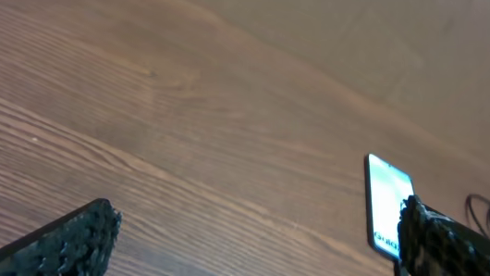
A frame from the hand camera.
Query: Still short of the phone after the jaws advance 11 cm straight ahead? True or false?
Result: True.
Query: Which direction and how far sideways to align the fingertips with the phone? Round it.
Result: Right by 17 cm.
